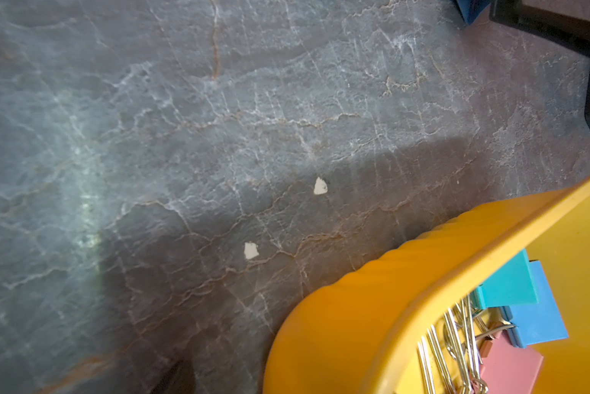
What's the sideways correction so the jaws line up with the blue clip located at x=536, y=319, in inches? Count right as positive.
7.1
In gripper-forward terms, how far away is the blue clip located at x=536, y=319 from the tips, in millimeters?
66
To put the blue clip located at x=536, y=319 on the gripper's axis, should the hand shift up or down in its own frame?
down
